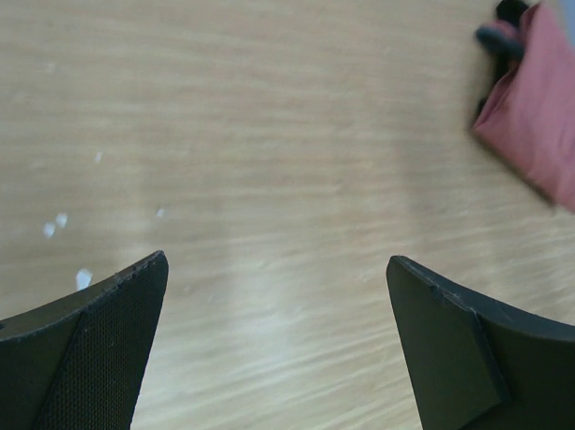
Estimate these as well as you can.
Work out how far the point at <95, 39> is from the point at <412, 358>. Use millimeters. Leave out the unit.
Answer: 306
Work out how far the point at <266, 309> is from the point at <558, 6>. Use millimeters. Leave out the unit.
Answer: 727
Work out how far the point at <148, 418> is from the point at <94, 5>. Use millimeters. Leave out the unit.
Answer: 312
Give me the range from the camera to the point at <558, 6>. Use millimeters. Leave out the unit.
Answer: 629
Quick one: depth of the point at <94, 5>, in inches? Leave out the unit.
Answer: 11.2
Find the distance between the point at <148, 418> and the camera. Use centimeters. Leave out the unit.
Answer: 25.8
